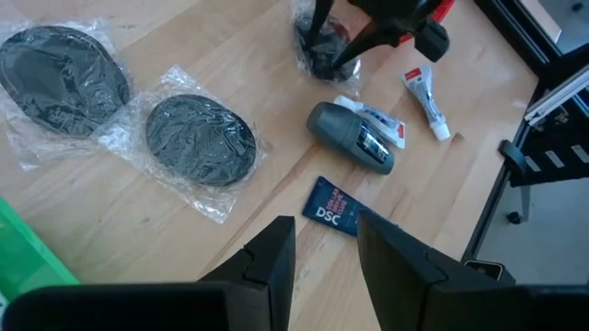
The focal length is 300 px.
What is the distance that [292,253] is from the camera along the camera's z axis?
8.9cm

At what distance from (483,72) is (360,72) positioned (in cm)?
24.4

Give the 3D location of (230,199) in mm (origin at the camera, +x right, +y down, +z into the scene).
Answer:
(-61, 29, 274)

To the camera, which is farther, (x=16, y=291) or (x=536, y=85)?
(x=536, y=85)

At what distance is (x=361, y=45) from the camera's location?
0.314 meters

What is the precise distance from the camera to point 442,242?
35.9 centimetres

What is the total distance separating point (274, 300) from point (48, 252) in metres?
0.178

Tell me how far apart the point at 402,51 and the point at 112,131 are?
1.194 ft

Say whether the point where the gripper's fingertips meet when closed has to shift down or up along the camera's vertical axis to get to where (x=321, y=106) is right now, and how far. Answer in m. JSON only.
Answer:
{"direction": "up", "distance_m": 0.081}

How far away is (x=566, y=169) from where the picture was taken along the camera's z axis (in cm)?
60.4

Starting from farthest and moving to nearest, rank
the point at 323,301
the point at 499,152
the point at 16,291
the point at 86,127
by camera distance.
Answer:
the point at 499,152, the point at 323,301, the point at 86,127, the point at 16,291

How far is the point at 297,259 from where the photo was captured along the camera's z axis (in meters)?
0.286

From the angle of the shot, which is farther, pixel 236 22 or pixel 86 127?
pixel 236 22

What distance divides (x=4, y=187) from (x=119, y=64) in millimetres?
129

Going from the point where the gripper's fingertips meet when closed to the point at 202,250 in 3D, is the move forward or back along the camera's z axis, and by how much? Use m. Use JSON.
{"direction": "forward", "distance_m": 0.147}

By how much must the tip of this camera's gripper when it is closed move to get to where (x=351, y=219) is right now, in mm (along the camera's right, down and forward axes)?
(44, 32, 190)

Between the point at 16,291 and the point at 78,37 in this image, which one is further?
the point at 78,37

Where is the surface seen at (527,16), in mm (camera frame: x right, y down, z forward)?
(405, -268, 517)

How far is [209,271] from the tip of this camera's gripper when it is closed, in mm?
182

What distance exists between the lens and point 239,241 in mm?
270

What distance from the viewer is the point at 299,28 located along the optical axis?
13.62 inches

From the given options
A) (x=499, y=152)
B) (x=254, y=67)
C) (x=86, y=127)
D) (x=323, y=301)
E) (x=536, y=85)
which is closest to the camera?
(x=86, y=127)

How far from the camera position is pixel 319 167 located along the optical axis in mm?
318

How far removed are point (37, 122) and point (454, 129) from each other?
0.458 meters

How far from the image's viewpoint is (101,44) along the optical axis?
0.260 m

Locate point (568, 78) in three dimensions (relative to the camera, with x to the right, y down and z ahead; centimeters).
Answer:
(45.6, -15.1, 49.5)

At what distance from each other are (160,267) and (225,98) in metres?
0.164
